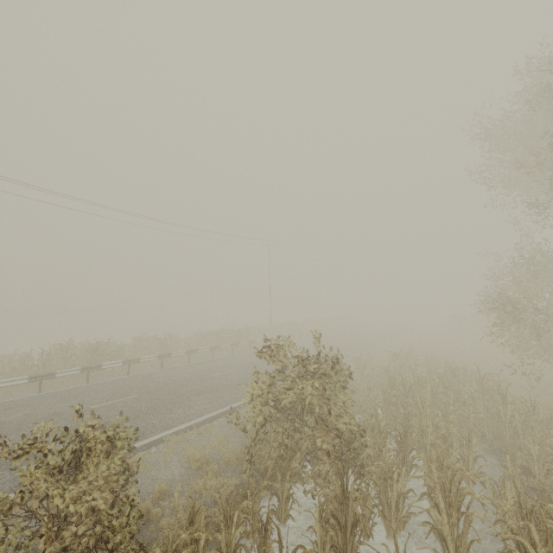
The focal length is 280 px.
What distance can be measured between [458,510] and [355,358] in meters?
10.1

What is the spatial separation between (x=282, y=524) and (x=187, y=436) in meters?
4.21

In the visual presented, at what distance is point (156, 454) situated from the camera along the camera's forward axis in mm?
7906

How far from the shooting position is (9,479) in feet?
21.0

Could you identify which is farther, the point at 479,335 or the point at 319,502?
the point at 479,335

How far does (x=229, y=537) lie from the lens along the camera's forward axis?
457 centimetres

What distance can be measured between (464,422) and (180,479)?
30.1 feet

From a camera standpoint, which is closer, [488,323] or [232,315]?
[488,323]

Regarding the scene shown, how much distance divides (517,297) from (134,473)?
1608 cm

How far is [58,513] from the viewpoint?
4.06 m

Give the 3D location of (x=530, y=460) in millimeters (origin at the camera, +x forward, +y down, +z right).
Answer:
(8070, 5359, 7402)

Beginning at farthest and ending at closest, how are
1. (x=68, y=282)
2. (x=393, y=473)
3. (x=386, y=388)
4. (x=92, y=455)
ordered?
1. (x=68, y=282)
2. (x=386, y=388)
3. (x=393, y=473)
4. (x=92, y=455)

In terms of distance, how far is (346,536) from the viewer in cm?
498

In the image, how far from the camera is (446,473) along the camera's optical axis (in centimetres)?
588

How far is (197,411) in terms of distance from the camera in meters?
10.5

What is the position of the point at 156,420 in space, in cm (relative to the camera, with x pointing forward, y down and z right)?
(961, 500, -416)

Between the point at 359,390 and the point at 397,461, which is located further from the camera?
the point at 359,390

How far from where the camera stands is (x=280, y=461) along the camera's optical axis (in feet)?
19.7

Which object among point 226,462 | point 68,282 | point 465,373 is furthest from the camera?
point 68,282
